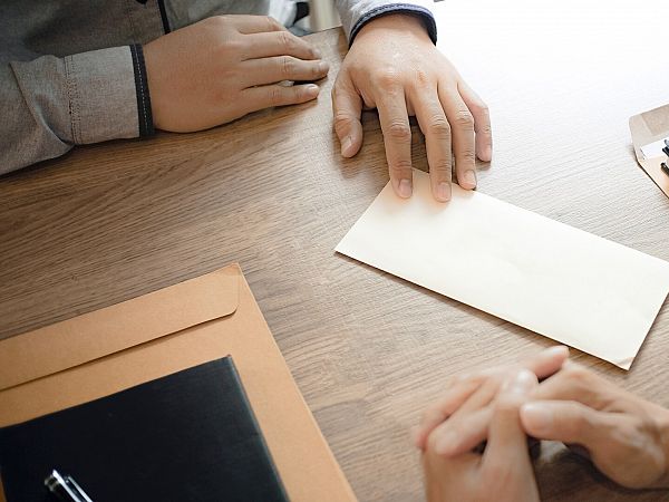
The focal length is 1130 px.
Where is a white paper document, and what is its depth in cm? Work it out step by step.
Location: (516, 268)
Endpoints: (359, 218), (657, 311)
Apparent size = √((657 − 359)² + (311 − 218)²) = 312 px
Actual size ≈ 23.3 cm
Distance = focal length × actual size / apparent size = 1130 × 23.3 / 312 = 84.4 cm
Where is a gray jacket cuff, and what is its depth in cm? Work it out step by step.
Location: (108, 95)
Endpoints: (106, 49), (109, 138)
Apparent size = √((109 − 106)² + (138 − 49)²) = 89 px
Actual size ≈ 7.0 cm
Distance = focal length × actual size / apparent size = 1130 × 7.0 / 89 = 88.9 cm
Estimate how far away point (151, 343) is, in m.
0.80
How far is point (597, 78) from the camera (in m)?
0.98
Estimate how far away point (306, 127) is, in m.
0.93
